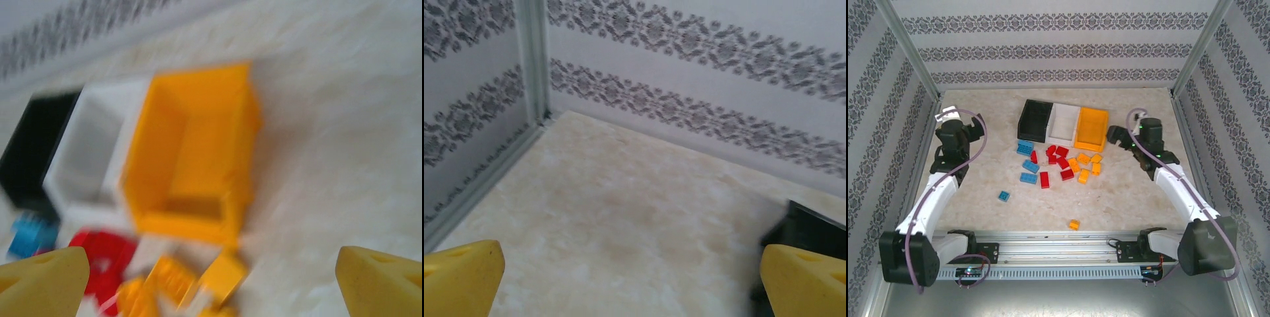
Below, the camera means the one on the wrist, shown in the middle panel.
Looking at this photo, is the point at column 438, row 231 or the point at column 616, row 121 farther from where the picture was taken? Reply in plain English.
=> The point at column 616, row 121 lies farther out.
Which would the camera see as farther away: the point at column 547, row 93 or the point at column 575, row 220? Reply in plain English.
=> The point at column 547, row 93 is further.
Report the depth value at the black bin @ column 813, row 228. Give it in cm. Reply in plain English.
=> Somewhere near 36.5 cm.
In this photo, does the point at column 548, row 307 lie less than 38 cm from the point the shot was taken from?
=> Yes
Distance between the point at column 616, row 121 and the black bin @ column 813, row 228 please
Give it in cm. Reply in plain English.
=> It's about 39.6 cm.
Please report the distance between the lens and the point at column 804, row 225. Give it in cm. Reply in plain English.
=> 36.8 cm.
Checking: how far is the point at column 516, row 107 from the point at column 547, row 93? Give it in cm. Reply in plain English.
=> It's about 7.6 cm.
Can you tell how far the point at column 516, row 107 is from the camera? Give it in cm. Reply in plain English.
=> Roughly 51.5 cm.
